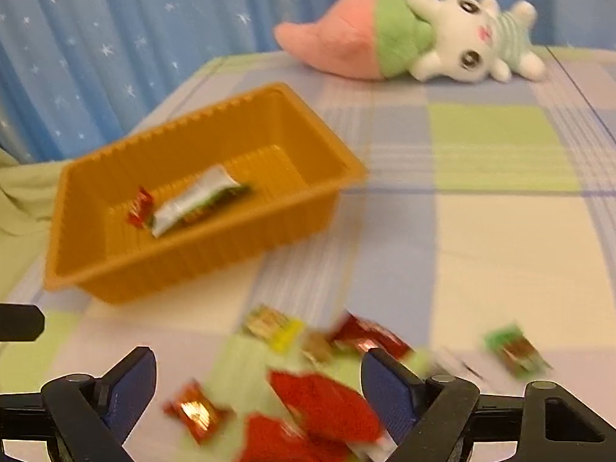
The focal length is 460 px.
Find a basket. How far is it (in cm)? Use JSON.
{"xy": [265, 135], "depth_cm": 51.5}
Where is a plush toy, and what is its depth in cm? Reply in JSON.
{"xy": [480, 40], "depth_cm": 50.3}
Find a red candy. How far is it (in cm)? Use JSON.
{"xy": [329, 410], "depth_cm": 23.5}
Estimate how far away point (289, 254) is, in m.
0.397
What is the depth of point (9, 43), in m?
1.001
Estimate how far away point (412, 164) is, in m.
0.448
